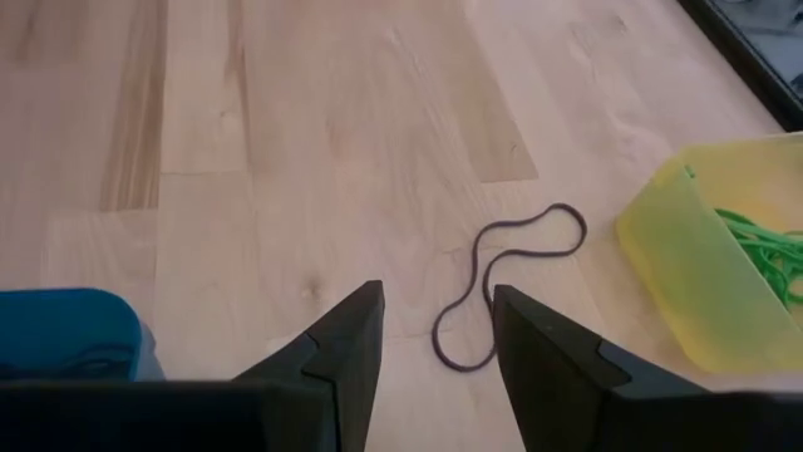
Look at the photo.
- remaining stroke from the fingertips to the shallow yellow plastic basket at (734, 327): 8.1 centimetres
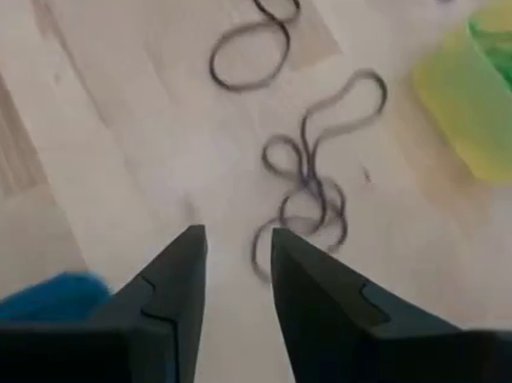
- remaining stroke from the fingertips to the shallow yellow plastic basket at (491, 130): 16.1 centimetres
